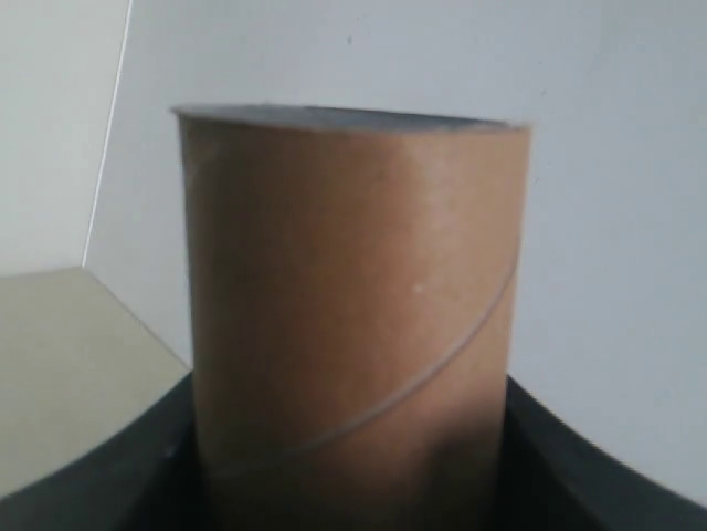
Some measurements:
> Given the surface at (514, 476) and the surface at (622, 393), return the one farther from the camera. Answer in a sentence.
Ranking the surface at (514, 476) and the surface at (622, 393) by depth, the farther comes out as the surface at (622, 393).
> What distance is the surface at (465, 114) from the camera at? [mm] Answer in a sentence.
In this image, the depth of the surface at (465, 114) is roughly 517 mm.
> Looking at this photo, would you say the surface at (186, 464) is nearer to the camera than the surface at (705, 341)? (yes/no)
Yes.
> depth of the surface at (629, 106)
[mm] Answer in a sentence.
The camera sees the surface at (629, 106) at a depth of 436 mm.
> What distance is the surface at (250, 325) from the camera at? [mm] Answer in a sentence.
The distance between the camera and the surface at (250, 325) comes out to 68 mm.
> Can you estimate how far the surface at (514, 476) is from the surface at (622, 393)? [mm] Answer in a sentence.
The surface at (622, 393) and the surface at (514, 476) sit about 440 mm from each other.
